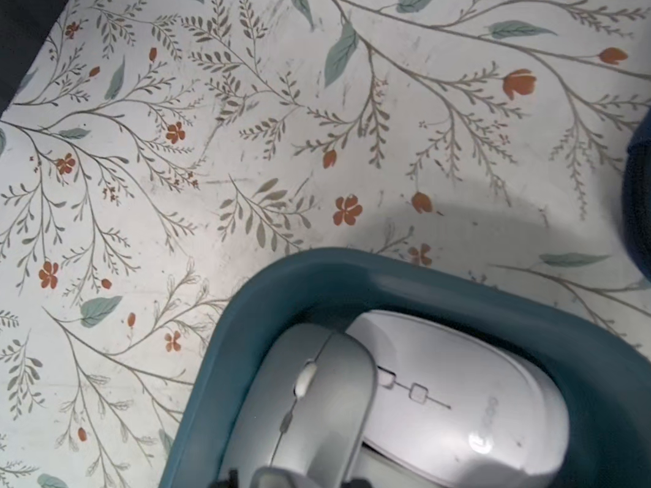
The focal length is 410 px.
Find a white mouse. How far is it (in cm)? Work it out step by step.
Pixel: (470, 420)
Opposite edges: (419, 474), (479, 340)
Size in the image = √((479 − 419)² + (474 − 340)²) = 147 px
Physical size ≈ 5.6 cm
Depth = focal length × physical size / size in the image = 410 × 5.6 / 147 = 15.6 cm
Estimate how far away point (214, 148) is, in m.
0.26
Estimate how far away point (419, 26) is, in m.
0.23
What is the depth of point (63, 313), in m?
0.27
